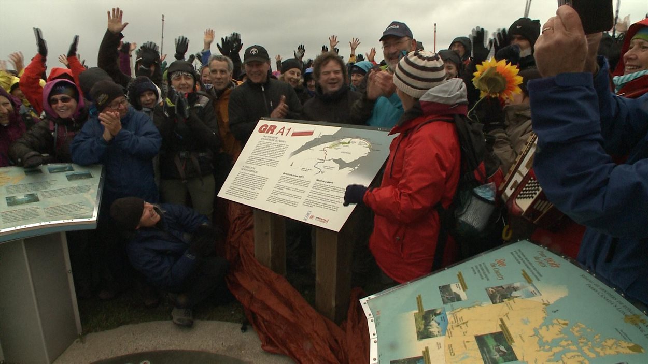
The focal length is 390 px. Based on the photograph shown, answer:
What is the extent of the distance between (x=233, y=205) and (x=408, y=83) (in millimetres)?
2748

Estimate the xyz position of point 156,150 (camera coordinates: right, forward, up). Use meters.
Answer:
(-1.64, 3.78, 0.30)

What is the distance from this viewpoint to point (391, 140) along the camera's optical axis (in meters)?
2.77

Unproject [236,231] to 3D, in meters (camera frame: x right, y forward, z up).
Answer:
(-0.96, 4.22, -0.54)

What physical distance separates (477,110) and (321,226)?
174 centimetres

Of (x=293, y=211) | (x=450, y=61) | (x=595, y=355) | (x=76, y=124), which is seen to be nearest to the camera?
(x=595, y=355)

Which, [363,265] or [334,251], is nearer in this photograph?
[334,251]

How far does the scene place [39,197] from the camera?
3166mm

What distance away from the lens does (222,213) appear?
474cm

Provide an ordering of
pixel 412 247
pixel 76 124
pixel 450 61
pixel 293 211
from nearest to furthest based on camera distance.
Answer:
pixel 412 247 < pixel 293 211 < pixel 76 124 < pixel 450 61

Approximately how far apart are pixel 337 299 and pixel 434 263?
1035 millimetres

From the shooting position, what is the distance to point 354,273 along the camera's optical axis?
3945mm

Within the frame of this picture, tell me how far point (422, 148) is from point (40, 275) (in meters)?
3.16

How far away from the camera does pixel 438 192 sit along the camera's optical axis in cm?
212

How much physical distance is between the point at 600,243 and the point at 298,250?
11.8ft

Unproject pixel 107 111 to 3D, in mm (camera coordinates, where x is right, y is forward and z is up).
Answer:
(-2007, 3578, 654)

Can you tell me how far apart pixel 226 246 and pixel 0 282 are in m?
1.91

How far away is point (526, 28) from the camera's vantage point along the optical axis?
4.22 m

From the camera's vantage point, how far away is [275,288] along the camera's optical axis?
3406 millimetres

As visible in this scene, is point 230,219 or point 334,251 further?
point 230,219

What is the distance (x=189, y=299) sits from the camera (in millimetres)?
3637

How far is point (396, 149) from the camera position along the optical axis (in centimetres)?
236

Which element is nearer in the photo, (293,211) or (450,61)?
(293,211)
